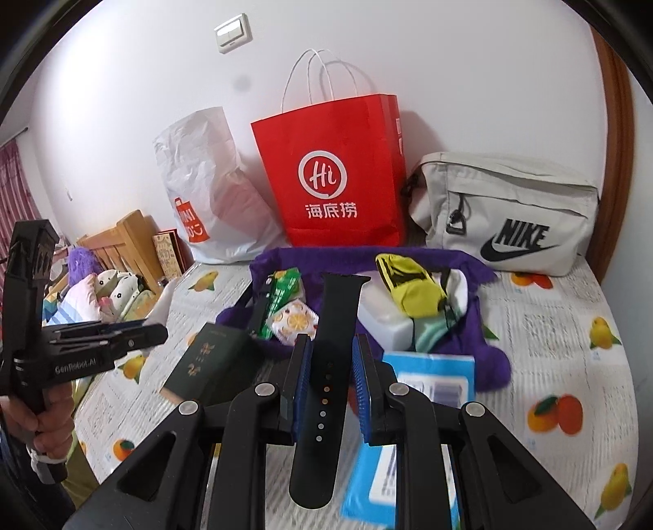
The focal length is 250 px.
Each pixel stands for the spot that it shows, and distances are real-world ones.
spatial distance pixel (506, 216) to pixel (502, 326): 0.158 m
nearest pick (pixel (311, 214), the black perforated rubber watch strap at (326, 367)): the black perforated rubber watch strap at (326, 367)
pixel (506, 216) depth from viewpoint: 0.296 m
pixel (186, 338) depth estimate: 0.375 m
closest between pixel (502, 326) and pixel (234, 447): pixel (234, 447)
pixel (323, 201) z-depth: 0.415 m
